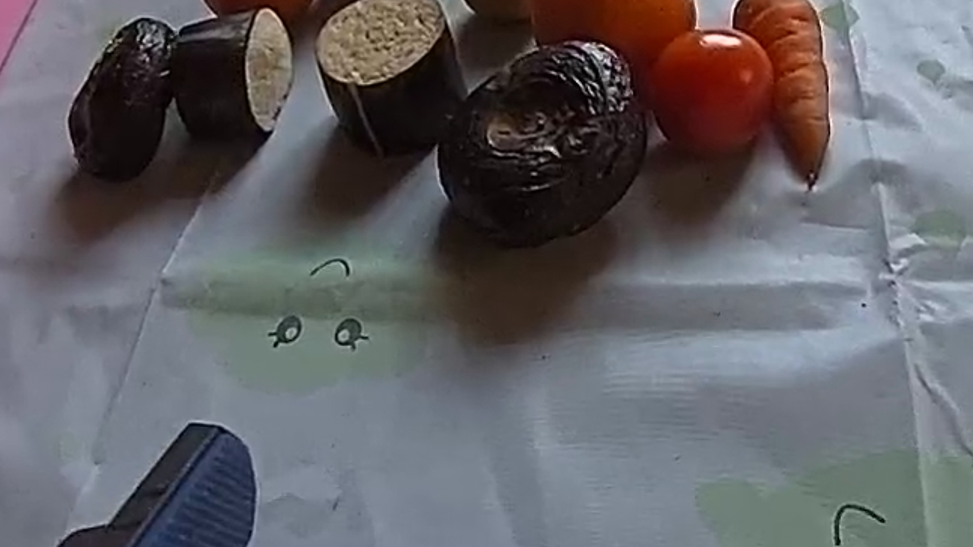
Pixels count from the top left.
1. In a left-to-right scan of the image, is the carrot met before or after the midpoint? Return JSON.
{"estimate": "after"}
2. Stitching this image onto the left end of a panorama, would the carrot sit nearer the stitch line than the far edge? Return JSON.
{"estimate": "yes"}
